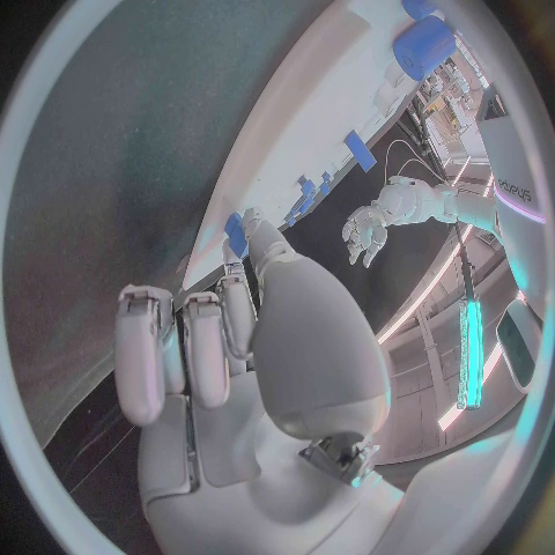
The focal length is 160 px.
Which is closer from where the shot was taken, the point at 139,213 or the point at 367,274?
the point at 139,213

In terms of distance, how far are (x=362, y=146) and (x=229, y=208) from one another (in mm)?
142

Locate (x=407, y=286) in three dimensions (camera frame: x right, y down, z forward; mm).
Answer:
(1205, 64, 1081)

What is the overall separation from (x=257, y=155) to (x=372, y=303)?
137.7 centimetres

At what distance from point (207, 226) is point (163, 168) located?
0.061 meters

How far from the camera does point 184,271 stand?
0.449 ft

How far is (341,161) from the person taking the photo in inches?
9.69

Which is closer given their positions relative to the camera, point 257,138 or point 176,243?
point 257,138

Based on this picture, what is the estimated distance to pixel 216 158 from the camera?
6.4 centimetres

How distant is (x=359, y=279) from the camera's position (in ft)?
3.564

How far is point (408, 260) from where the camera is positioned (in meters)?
1.028

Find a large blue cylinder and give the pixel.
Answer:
(422,47)

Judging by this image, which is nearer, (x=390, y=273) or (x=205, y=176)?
(x=205, y=176)

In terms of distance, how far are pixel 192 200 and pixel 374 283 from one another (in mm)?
1334

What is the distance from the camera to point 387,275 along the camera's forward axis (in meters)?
1.070

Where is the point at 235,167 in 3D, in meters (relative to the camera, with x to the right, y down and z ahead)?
(-0.020, -0.047, 0.074)

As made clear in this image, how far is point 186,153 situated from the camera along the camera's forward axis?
0.047 m

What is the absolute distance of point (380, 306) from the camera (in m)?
1.140
